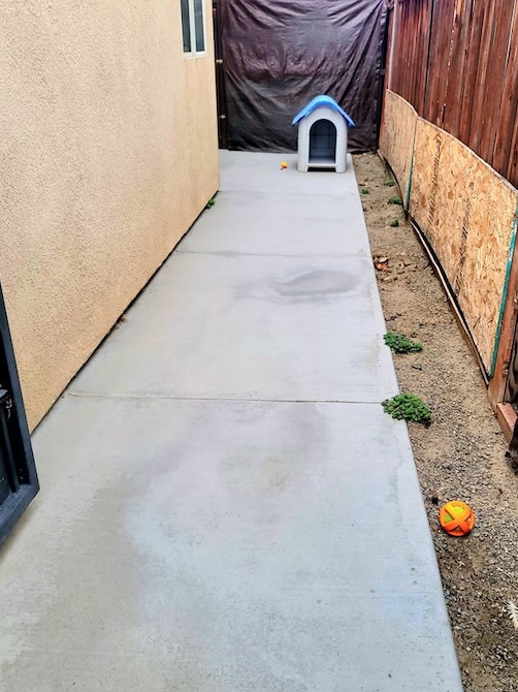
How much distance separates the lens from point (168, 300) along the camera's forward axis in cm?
457

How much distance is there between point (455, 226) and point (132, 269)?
228 centimetres

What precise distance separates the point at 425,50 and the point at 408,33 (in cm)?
172

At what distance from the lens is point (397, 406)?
10.4 feet

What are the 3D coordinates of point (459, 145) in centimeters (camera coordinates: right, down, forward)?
(140, -140, 438)

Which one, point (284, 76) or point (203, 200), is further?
point (284, 76)

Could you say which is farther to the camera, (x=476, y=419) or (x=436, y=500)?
(x=476, y=419)

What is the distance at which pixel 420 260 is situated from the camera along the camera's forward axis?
567 centimetres

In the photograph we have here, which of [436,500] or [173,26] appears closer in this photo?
[436,500]

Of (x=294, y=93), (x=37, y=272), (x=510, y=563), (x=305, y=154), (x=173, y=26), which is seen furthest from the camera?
(x=294, y=93)

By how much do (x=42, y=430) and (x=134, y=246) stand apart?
1836 mm

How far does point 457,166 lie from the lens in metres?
4.40

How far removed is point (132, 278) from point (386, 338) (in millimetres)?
1802

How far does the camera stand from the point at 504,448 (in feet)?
9.92

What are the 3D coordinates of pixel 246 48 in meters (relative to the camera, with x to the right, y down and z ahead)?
(-0.21, -4.81, 10.21)

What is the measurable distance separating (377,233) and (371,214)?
2.64ft

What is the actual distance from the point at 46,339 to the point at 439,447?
199cm

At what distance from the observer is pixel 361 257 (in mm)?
5435

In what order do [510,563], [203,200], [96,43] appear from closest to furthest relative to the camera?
[510,563] < [96,43] < [203,200]

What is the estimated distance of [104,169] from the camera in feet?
12.5

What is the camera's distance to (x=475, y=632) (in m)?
2.13

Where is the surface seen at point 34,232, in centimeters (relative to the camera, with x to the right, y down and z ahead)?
(-104, -52, 293)

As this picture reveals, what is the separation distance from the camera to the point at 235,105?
10579 millimetres
